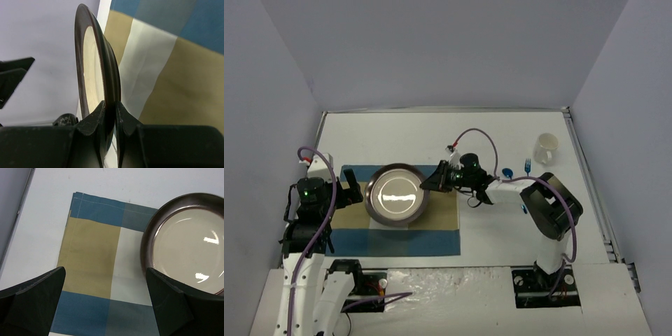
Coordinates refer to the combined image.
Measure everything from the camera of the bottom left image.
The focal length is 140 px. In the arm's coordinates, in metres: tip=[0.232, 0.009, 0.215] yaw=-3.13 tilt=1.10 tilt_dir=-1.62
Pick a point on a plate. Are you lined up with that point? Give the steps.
Plate: at (185, 241)
Going straight down, the gripper lands at: (99, 277)
Gap right in the picture ≈ 0.170 m
Gap up in the picture ≈ 0.069 m
Picture right, in the arm's axes = (cos(yaw), sin(yaw)) = (cos(-3.13), sin(-3.13)) = (-1.000, -0.012)
Picture up, in the arm's axes = (-sin(yaw), cos(yaw)) = (0.012, -1.000)
Move = gap right × picture right + gap up × picture up = 0.170 × (-1.000, -0.012) + 0.069 × (0.012, -1.000) = (-0.169, -0.071) m
Target = tip + move = (0.232, 0.009) + (-0.169, -0.071) = (0.063, -0.062) m
Length of the move = √((-0.169)² + (-0.071)²) = 0.183 m
Lined up (within 0.02 m)? 0.183 ≥ 0.02, so no
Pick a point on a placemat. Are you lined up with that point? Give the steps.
Placemat: at (91, 252)
Going straight down, the gripper lands at: (99, 277)
Gap right in the picture ≈ -0.022 m
Gap up in the picture ≈ 0.065 m
Picture right, in the arm's axes = (cos(yaw), sin(yaw)) = (cos(-3.13), sin(-3.13)) = (-1.000, -0.012)
Picture up, in the arm's axes = (-sin(yaw), cos(yaw)) = (0.012, -1.000)
Move = gap right × picture right + gap up × picture up = -0.022 × (-1.000, -0.012) + 0.065 × (0.012, -1.000) = (0.023, -0.065) m
Target = tip + move = (0.232, 0.009) + (0.023, -0.065) = (0.255, -0.056) m
Length of the move = √(0.023² + (-0.065)²) = 0.069 m
Lined up (within 0.02 m)? 0.069 ≥ 0.02, so no
